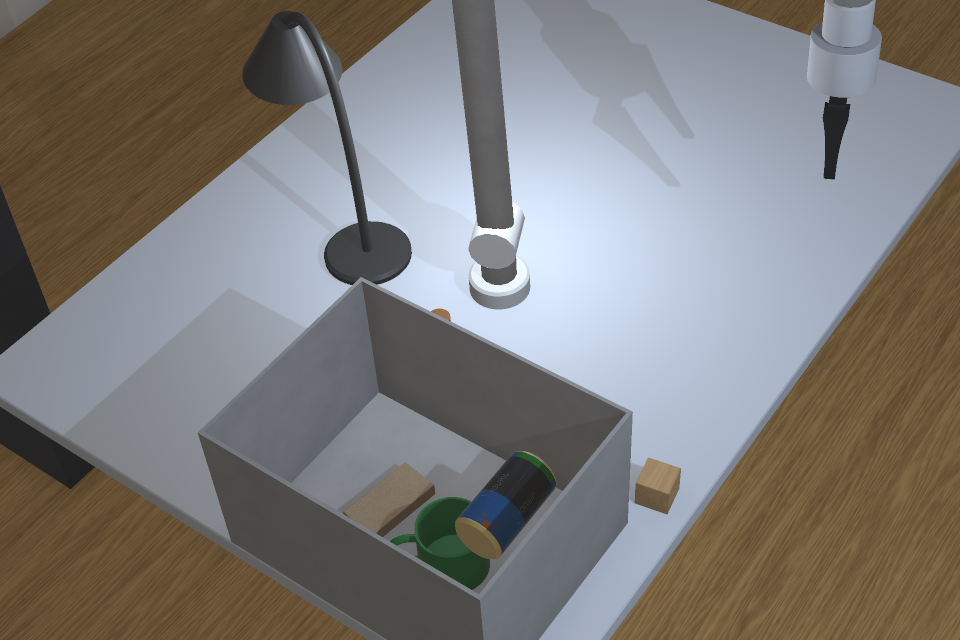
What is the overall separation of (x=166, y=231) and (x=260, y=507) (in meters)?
0.680

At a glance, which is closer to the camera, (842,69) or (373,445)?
(842,69)

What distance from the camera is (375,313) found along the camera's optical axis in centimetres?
182.4

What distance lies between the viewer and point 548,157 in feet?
7.464

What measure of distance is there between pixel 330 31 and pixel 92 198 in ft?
2.782

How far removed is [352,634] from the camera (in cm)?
262.4

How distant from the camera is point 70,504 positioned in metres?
2.859

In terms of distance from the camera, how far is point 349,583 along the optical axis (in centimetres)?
165.1

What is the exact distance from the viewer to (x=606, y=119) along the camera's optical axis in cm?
233.3

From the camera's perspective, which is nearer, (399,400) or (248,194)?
(399,400)

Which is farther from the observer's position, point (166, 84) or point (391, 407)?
point (166, 84)

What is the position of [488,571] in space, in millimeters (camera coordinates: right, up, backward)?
(10, -308, -1744)

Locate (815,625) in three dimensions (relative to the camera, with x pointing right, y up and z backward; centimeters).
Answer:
(61.0, -55.5, -258.9)

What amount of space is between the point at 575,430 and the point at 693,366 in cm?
31.1

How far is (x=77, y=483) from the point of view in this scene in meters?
2.895

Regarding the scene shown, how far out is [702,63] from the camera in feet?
7.947

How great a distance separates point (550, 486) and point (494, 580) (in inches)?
8.73
